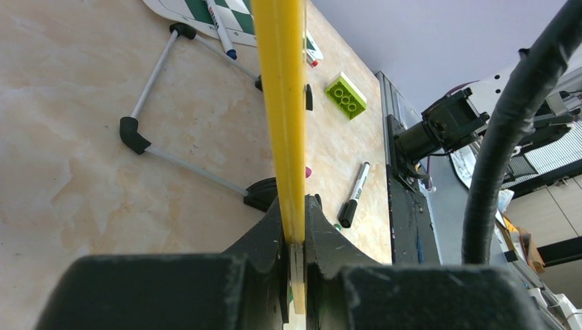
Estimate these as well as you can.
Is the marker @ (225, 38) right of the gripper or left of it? Left
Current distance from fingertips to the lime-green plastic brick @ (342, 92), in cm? 34.9cm
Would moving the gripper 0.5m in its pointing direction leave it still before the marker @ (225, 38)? No
